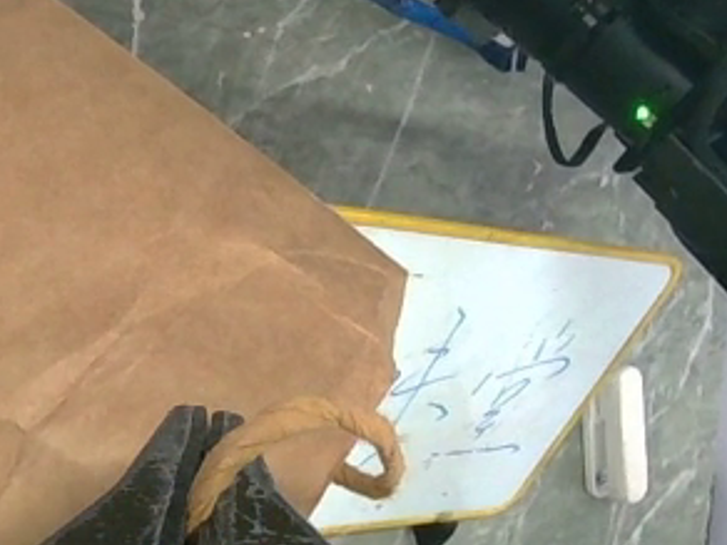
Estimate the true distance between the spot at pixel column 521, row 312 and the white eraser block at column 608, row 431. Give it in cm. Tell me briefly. Just about 25cm.
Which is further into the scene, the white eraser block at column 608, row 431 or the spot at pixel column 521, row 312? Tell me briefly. It would be the white eraser block at column 608, row 431.
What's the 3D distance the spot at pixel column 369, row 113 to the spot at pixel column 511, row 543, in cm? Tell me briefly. Around 33cm, point to point.
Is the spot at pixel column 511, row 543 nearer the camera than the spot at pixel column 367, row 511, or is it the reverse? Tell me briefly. The spot at pixel column 367, row 511 is the nearer one.
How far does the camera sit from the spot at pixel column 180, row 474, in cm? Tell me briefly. Close to 11cm.
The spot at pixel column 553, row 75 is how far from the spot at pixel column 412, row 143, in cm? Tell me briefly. roughly 17cm
